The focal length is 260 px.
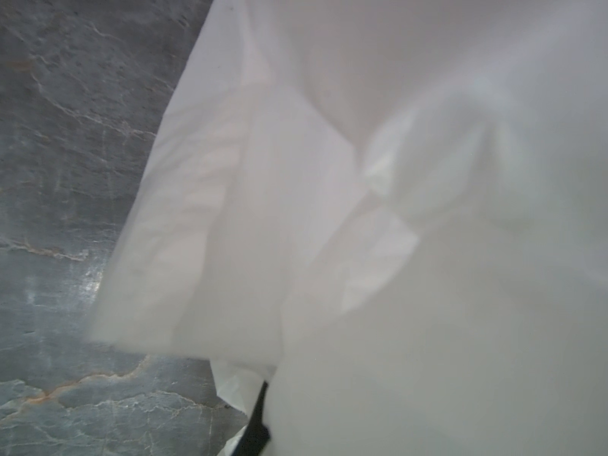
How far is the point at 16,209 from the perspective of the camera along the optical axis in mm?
96

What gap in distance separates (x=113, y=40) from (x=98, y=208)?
6.4 centimetres

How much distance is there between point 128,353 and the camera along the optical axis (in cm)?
12.4

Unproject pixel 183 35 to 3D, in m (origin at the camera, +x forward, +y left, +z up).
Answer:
(0.104, 0.052, 0.077)

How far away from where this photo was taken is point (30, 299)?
10.4cm

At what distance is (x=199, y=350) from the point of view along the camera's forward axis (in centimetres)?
13.4

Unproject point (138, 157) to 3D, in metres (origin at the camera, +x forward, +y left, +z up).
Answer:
(0.108, 0.073, 0.029)

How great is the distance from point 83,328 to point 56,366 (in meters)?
0.020

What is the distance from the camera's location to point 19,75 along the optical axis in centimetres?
8.8

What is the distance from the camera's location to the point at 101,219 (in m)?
0.108

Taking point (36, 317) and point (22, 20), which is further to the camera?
point (36, 317)

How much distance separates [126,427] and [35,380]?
0.157 ft

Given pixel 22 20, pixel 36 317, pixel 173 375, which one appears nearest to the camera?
pixel 22 20

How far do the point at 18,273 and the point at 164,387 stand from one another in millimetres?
83

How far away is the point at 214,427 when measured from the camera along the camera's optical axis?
0.496 feet

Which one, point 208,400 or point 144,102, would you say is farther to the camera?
point 208,400

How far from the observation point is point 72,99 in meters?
0.095

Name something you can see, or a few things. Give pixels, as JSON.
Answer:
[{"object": "bag", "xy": [401, 198]}]
